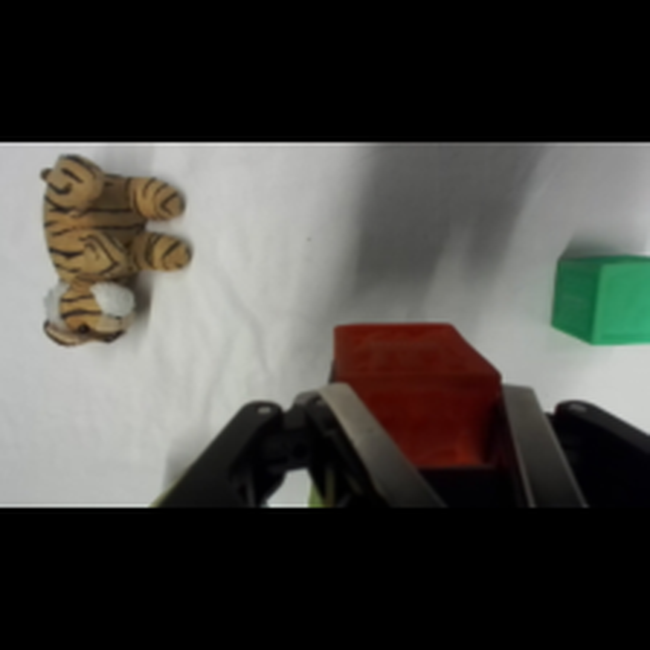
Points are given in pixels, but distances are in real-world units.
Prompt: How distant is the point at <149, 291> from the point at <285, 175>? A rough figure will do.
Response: 6 inches

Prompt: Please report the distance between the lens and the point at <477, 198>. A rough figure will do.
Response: 11 inches

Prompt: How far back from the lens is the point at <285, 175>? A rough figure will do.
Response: 11 inches

